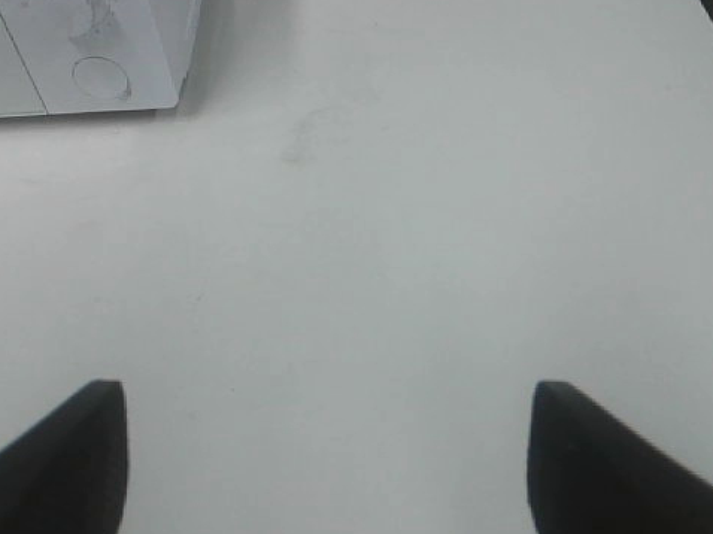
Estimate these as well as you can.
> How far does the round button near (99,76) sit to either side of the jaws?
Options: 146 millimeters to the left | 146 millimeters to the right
146 millimeters to the left
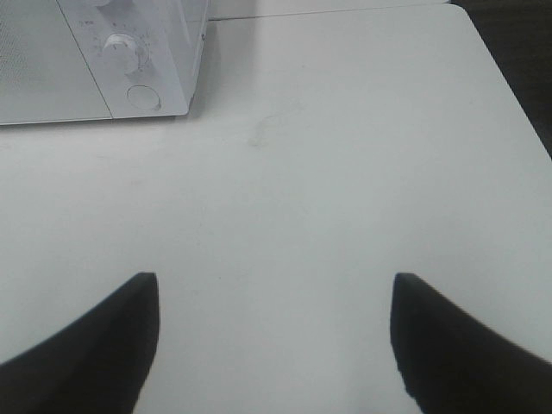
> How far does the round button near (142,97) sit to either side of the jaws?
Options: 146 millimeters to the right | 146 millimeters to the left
146 millimeters to the left
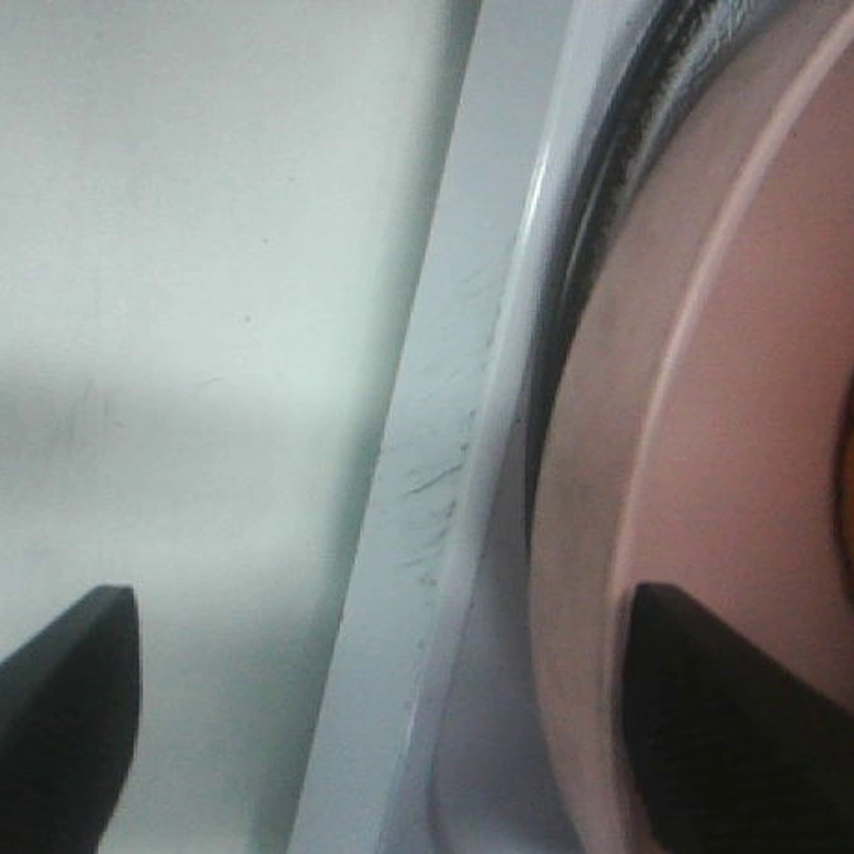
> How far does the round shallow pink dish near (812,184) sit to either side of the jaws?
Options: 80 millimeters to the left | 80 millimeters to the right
80 millimeters to the right
